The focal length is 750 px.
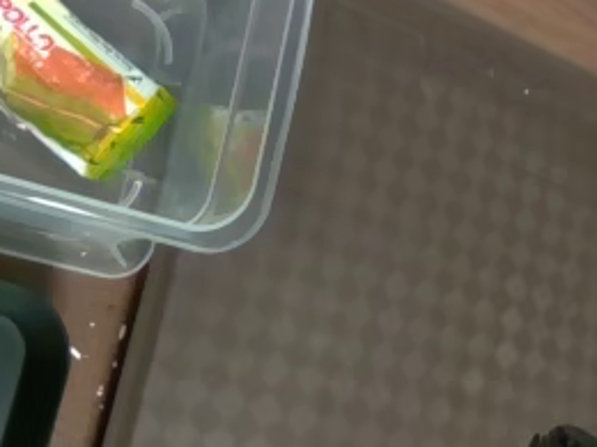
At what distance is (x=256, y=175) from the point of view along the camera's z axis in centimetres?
22.4

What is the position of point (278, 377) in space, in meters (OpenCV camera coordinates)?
(-0.010, 0.068, 0.333)

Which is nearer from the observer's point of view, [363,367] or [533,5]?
[363,367]

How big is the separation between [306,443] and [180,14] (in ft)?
0.653

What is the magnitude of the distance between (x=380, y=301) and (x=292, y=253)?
5.1 cm

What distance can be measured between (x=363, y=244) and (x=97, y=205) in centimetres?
18.1

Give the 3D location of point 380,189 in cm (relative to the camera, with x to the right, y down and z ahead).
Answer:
(3.8, -1.7, 37.1)

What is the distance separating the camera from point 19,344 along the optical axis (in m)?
0.283

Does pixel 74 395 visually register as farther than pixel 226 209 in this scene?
Yes

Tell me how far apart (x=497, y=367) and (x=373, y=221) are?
0.328ft

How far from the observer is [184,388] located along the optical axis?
0.311 metres

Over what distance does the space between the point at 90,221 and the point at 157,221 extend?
1.9 centimetres

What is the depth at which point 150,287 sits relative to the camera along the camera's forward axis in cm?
30.9

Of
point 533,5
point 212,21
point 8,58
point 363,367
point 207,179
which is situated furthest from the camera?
point 533,5

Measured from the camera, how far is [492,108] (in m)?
0.413

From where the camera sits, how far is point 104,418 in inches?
11.60

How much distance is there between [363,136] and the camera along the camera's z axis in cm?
37.1

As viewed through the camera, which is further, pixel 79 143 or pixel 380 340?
pixel 380 340

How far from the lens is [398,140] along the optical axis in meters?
0.381

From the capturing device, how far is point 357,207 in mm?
364

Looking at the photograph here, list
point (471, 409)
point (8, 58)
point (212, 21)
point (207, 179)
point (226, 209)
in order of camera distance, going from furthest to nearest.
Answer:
point (471, 409), point (212, 21), point (8, 58), point (207, 179), point (226, 209)

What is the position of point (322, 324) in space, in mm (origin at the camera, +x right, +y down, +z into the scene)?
(10, 46, 347)

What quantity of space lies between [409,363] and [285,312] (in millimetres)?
70
